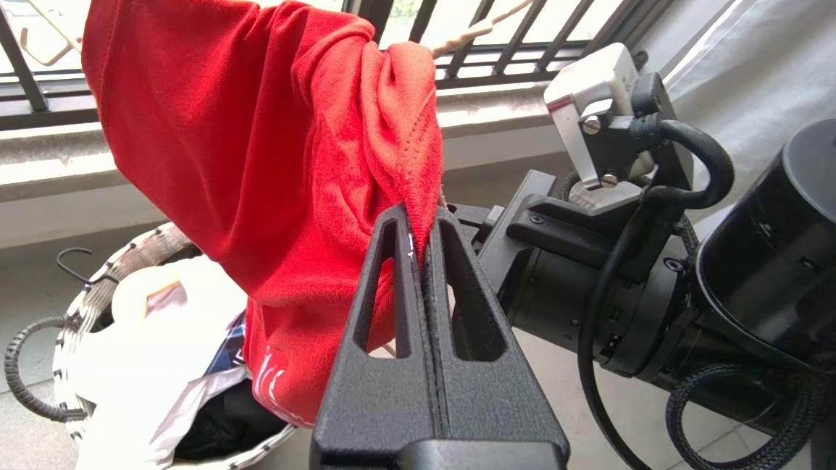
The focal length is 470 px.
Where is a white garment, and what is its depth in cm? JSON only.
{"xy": [142, 361], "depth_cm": 61.5}
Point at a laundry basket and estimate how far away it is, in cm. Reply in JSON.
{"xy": [161, 245], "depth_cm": 71.7}
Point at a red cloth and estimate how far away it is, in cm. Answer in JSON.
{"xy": [271, 128], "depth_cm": 20.9}
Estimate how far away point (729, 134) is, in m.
0.673
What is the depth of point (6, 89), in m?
0.739
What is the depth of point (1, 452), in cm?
80.3
